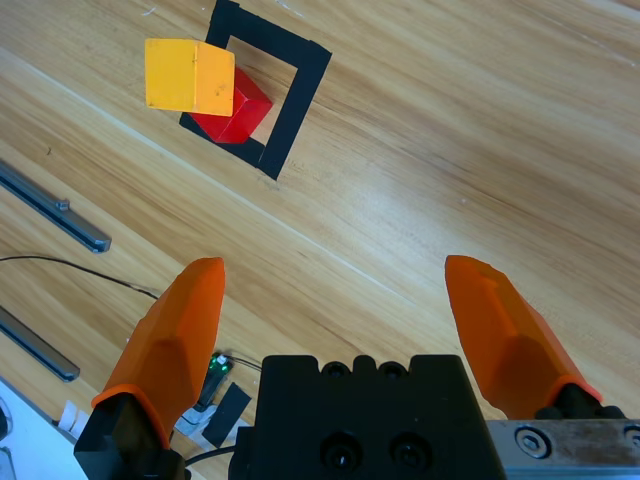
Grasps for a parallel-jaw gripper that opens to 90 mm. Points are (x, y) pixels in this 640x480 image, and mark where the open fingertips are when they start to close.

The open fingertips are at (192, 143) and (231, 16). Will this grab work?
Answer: Yes

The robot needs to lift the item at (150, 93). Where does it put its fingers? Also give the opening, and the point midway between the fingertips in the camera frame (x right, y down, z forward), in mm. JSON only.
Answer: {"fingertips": [[203, 142], [204, 16]], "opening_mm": 78, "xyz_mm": [-77, -110, 259]}

